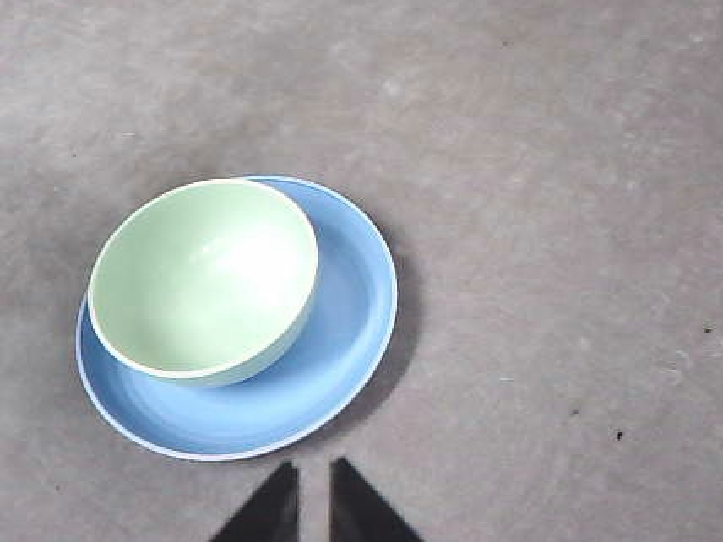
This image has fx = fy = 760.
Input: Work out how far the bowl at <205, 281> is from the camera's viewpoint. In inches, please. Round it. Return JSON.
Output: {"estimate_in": 19}
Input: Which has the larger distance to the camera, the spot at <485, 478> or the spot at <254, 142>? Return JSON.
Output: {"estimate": "spot at <254, 142>"}
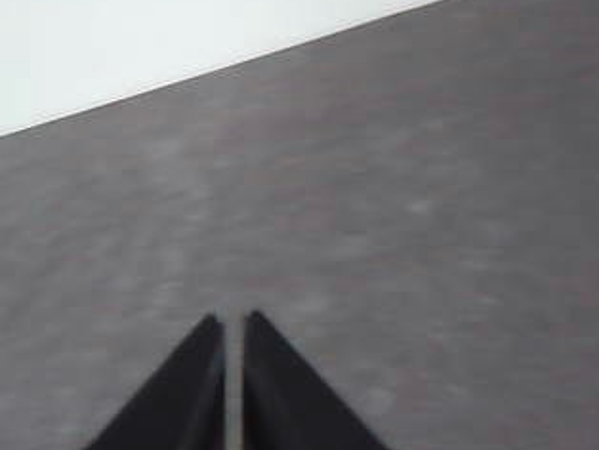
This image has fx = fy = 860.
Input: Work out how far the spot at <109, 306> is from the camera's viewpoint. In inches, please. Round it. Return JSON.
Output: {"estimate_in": 21}
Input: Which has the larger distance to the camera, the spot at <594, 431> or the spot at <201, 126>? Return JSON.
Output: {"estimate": "spot at <201, 126>"}
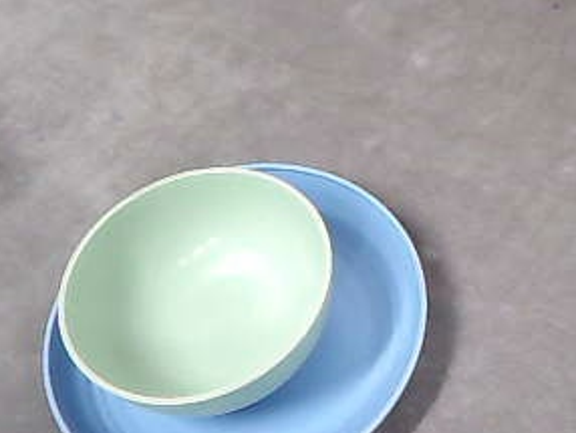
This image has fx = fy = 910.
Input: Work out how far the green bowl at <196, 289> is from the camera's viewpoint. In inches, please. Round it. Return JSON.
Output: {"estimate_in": 19}
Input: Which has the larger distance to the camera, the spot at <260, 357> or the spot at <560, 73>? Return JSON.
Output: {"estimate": "spot at <560, 73>"}
